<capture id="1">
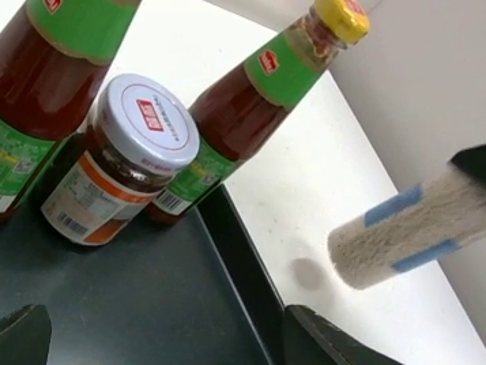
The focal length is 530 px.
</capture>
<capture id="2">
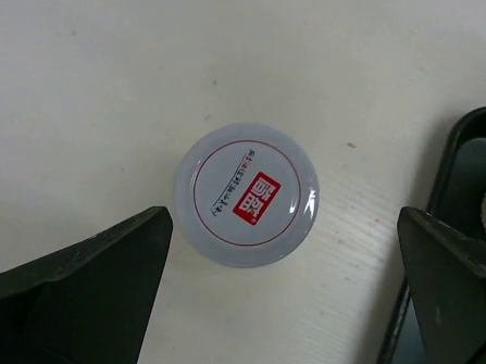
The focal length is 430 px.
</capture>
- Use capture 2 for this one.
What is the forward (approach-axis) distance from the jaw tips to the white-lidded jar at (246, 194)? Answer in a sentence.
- The white-lidded jar at (246, 194) lies ahead of the gripper tips, along the gripper axis, by 0.9 inches.
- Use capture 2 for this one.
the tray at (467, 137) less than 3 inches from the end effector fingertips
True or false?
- false
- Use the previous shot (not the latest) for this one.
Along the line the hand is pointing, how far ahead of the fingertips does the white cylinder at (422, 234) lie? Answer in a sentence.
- The approach depth from the fingertips to the white cylinder at (422, 234) is about 6.9 inches.
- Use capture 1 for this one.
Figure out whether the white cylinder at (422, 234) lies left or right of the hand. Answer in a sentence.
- With respect to the fingers, the white cylinder at (422, 234) is located on the right.
